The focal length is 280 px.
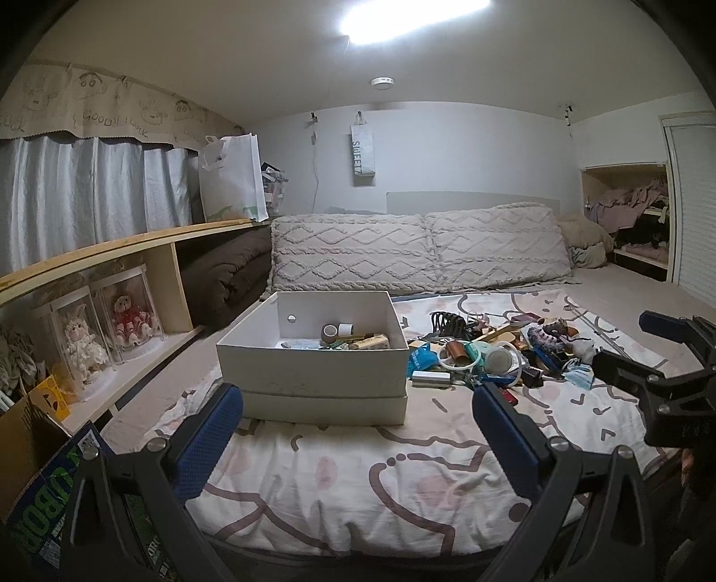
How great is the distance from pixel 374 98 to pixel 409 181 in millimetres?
530

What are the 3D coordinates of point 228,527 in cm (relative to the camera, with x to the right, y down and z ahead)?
(-13.4, 23.4, 19.7)

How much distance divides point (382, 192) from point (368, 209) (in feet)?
0.41

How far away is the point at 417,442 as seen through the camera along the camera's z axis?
1.029ft

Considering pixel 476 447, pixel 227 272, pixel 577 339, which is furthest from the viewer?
pixel 227 272

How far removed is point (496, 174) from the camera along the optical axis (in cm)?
133.9

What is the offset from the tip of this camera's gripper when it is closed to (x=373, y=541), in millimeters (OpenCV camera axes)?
(18, 192, 63)

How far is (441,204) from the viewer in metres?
1.44

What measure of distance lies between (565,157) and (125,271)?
2.25 metres

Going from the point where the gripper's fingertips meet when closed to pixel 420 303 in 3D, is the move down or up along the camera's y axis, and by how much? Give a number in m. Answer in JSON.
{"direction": "up", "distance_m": 0.045}

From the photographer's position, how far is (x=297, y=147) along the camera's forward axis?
1.39m

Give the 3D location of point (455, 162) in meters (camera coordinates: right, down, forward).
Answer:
(0.578, -0.824, 1.344)

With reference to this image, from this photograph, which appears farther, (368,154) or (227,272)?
(368,154)

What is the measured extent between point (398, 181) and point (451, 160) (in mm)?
343

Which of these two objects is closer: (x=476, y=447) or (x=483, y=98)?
(x=476, y=447)

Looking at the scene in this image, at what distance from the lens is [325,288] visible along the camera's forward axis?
982 mm

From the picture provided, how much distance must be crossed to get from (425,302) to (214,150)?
953mm

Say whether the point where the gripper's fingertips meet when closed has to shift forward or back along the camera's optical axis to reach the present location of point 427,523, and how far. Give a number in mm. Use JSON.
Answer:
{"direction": "forward", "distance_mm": 75}

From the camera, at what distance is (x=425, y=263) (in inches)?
40.79

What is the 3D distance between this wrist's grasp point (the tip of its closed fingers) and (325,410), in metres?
0.25

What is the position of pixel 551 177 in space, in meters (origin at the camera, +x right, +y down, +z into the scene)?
(1.257, -0.828, 1.283)

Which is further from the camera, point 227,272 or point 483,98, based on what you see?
point 483,98

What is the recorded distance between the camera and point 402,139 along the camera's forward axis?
132.7 cm

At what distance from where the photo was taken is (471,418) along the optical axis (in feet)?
1.14

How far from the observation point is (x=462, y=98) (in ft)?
3.73

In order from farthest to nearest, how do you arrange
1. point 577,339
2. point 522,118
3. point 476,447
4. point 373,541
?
point 522,118, point 577,339, point 476,447, point 373,541

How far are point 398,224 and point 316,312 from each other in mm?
638
